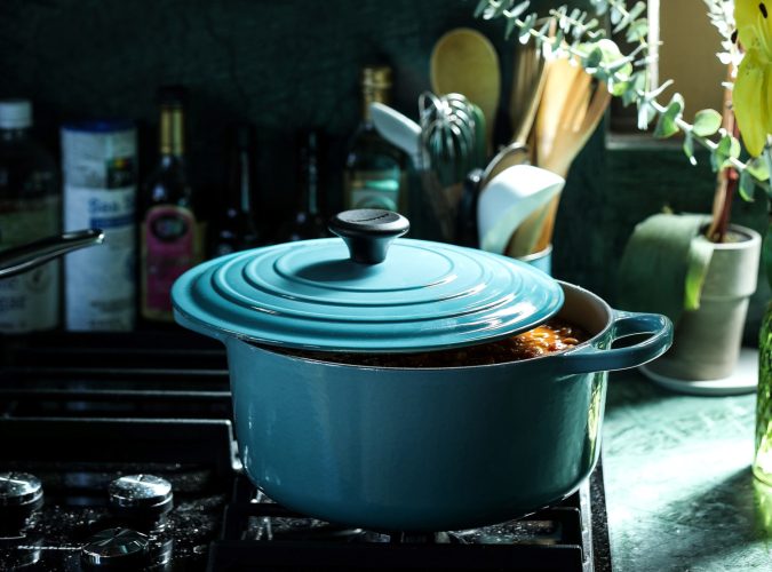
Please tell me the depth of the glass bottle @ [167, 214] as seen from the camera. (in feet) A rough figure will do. It's about 6 ft away.
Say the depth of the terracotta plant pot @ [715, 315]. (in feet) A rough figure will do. Approximately 6 ft.
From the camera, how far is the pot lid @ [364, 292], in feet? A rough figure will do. That's 4 ft.
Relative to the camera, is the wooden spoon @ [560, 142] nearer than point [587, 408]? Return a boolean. False
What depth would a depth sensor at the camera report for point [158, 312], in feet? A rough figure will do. 6 ft, roughly.
